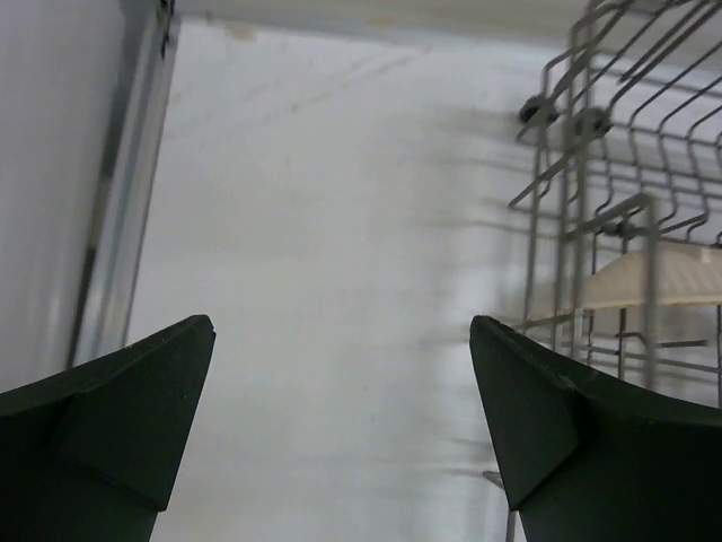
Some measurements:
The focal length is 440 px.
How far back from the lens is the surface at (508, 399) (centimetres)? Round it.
approx. 11 cm
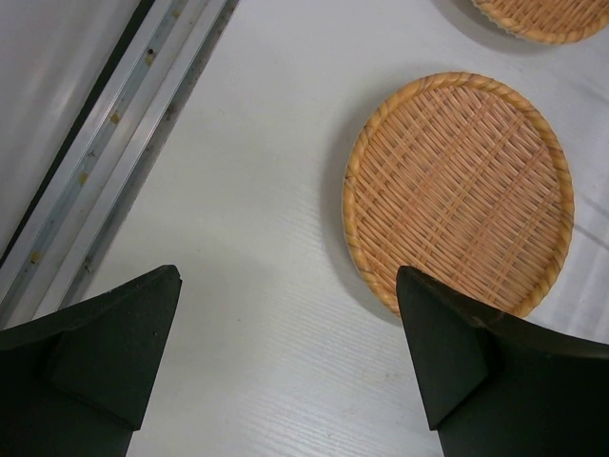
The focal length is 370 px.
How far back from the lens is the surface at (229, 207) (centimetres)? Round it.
approx. 23 cm
